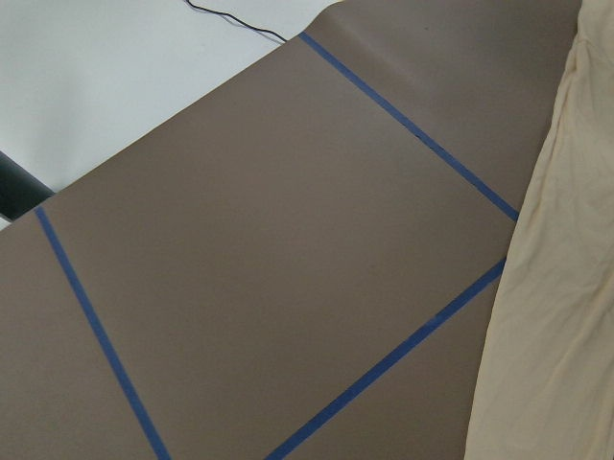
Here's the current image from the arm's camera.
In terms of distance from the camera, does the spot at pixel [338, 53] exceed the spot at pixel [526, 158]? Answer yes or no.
yes
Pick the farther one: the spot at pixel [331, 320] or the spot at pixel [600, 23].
the spot at pixel [600, 23]
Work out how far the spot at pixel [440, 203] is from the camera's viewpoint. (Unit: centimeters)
46.6 cm
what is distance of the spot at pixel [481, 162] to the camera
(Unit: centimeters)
47.9 cm
